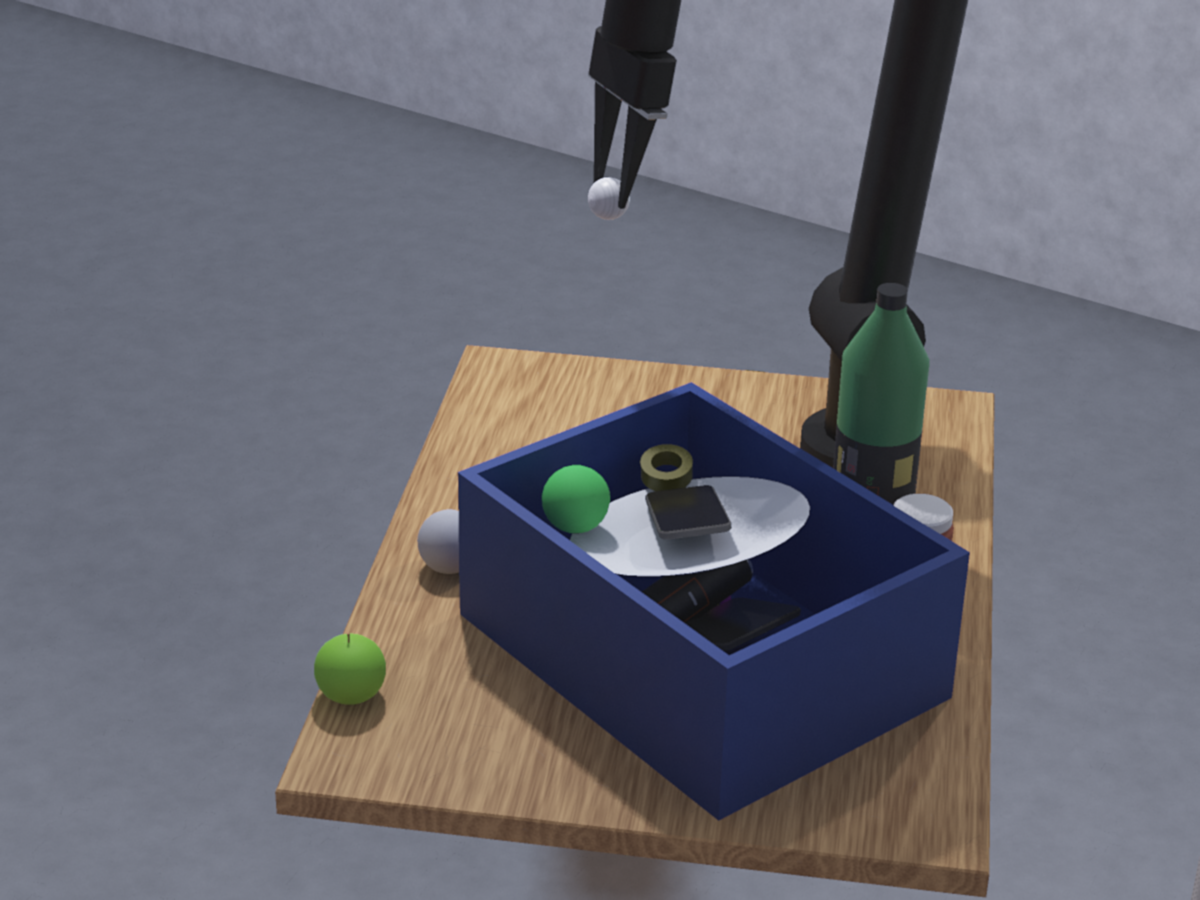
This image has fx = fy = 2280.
[request] Determine the distance from the ball at (440,542) to the plate at (749,535). Give it in m.
[reply] roughly 0.33 m
[request] Determine the distance from the bottle at (883,400) to the point at (940,144). Give it in m.
[reply] roughly 2.81 m
[request] Determine the distance from the point at (701,537) to the point at (823,703). Give it in m.
[reply] roughly 0.23 m
[request] Determine the distance from the point at (533,433) to the point at (1166,178). Give it in m.
[reply] roughly 2.51 m
[request] Determine the distance from the point at (660,463) to the point at (308,663). Give it in m.
[reply] roughly 1.57 m
[request] From where this photo was taken, how far away is the bottle at (883,400), in m?
[reply] I'd say 2.28 m.
[request] What is the distance between the camera and the ball at (440,542), in m?
[reply] Estimated at 2.33 m.
